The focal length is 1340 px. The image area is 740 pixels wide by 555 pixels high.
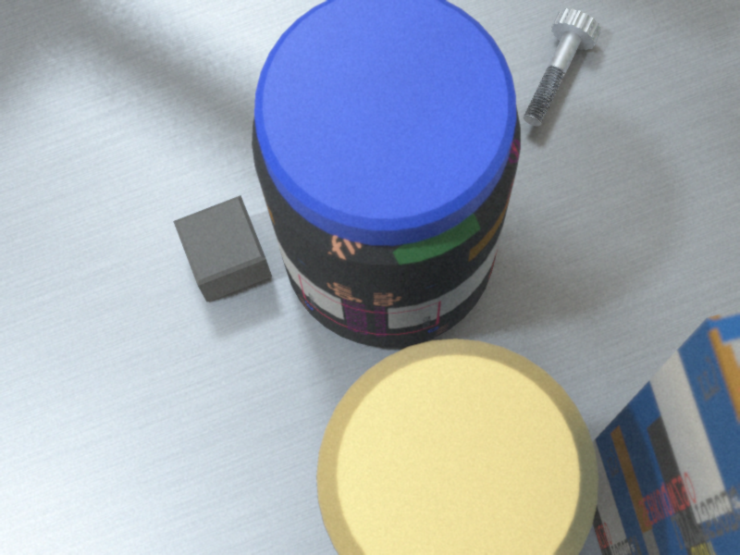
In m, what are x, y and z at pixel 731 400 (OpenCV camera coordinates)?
(0.058, 0.020, 0.214)

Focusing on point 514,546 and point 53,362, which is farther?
point 53,362

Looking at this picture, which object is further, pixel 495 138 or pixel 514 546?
pixel 495 138

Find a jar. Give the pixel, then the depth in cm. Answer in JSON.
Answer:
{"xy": [387, 164], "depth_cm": 28.9}

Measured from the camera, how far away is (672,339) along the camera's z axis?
1.285 ft

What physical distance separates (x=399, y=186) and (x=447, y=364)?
0.050 metres

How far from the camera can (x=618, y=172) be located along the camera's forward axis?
0.406 meters

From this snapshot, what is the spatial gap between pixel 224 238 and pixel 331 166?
0.099 meters

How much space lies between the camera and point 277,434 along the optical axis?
38.7 centimetres

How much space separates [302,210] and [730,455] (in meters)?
0.112

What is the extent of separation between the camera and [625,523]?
0.328 metres

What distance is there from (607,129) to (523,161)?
0.028m

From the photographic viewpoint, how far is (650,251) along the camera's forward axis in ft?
1.309

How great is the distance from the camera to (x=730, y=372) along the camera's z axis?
0.213 metres

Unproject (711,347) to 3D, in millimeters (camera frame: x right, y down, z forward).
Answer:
(55, 11, 217)

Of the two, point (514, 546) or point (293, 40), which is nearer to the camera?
point (514, 546)

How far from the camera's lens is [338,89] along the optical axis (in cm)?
29.4

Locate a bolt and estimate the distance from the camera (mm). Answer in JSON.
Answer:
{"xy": [571, 39], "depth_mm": 407}

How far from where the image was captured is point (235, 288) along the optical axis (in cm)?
39.4
